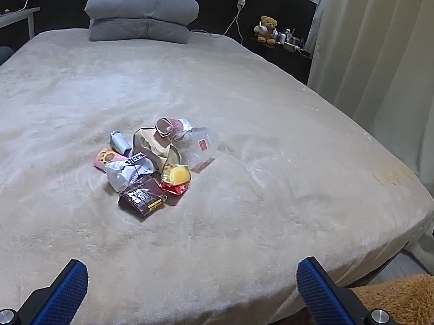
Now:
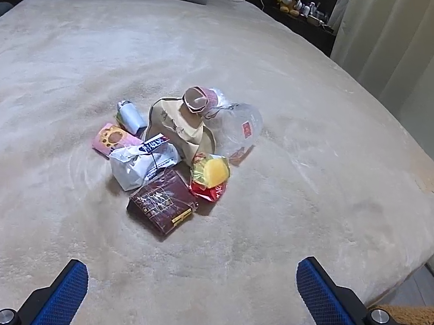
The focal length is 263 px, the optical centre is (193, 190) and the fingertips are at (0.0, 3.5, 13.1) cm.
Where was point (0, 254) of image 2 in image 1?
[30, 231]
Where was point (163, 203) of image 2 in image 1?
[142, 196]
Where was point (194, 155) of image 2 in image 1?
[163, 165]
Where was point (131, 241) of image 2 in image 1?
[121, 222]
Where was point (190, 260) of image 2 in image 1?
[162, 234]
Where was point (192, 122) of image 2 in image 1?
[162, 143]
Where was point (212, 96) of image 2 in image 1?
[177, 124]
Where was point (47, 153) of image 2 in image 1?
[61, 169]
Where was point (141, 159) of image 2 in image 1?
[127, 168]
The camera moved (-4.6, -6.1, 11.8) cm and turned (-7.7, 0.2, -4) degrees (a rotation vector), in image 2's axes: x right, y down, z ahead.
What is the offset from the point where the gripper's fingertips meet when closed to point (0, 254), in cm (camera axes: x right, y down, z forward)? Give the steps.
Match in image 1: (30, 231)
Lens distortion: too large to triangulate
Depth ≈ 19.3 cm
Right of the camera ≈ -18.2 cm
Down from the camera ≈ 6.0 cm
Offset = (right, down, depth) − fingertips = (-18.2, 6.0, 19.3) − (0.0, 3.5, 13.1) = (-18.2, 2.5, 6.2) cm
Between the fingers? no
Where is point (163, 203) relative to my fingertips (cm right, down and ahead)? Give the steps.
Match in image 1: (142, 196)
Lens distortion: small
With the camera's turn undone = (142, 196) rotated by (7.7, -0.2, 4) degrees = (142, 157)
Shift in y = 157 − 203 = -46 px
Pixels from centre = 157 − 190 = -33 px
Depth = (focal length × move down − pixels from centre × move ahead) ÷ shift = (263 × (-6.1) − (-33) × 11.8) ÷ (-46) = (-1604.3 − (-389.4)) ÷ (-46) = -1214.9 ÷ (-46) = 26.4 cm
Right of the camera = (x − centre x) × depth ÷ focal length = (163 − 193) × 26.4 ÷ 263 = -3.0 cm
Down from the camera = (y − centre y) × depth ÷ focal length = (203 − 190) × 26.4 ÷ 263 = 1.3 cm
Offset = (right, down, depth) − fingertips = (-3.0, 1.3, 26.4) − (0.0, 3.5, 13.1) = (-3.0, -2.2, 13.3) cm
Between the fingers? no
